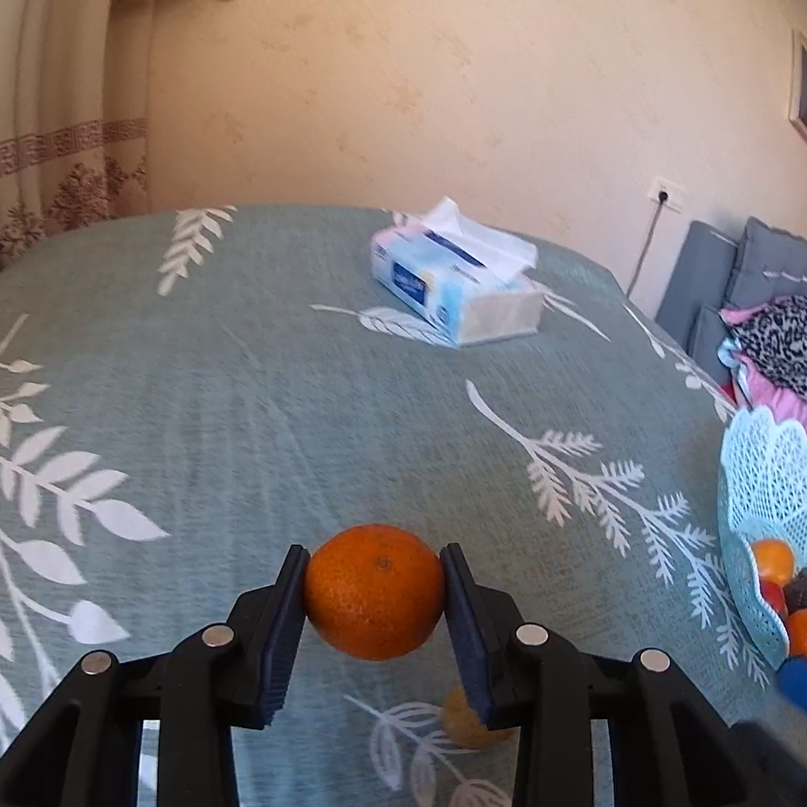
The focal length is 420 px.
Question: Planning a pinch grasp: is the orange at (x=373, y=584) narrower than the 2 centimeters finger gap?
Answer: No

Question: how far apart the tissue pack at (x=456, y=270) and the orange at (x=373, y=584)
Answer: 24.6 centimeters

Question: Tell me how far into the scene the tissue pack sits, measured from the camera.
Answer: 27.6 centimeters

